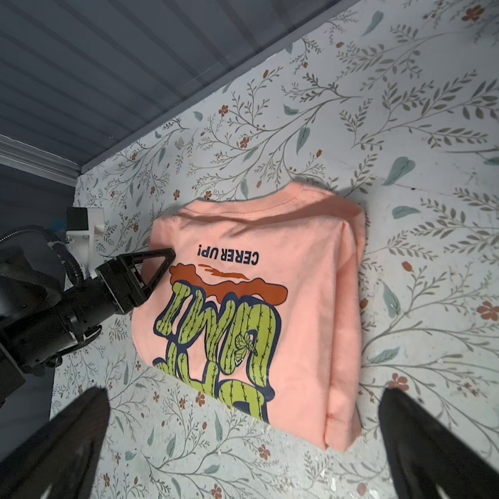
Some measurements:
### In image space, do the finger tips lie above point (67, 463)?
Yes.

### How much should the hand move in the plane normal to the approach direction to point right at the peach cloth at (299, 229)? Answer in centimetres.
It's 5.9 cm to the right and 3.1 cm down in the gripper's frame.

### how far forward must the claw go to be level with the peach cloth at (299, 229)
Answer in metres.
Still 0.203 m.

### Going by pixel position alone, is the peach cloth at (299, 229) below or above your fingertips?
In the picture, the peach cloth at (299, 229) is above the fingertips.

